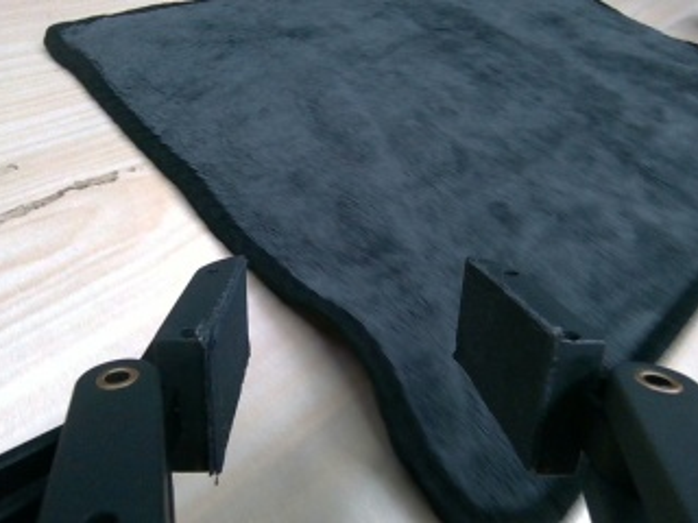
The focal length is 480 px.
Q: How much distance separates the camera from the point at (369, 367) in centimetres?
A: 15.1
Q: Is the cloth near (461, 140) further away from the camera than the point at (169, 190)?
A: Yes.
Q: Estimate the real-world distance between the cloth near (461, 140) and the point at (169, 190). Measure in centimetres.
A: 14.5
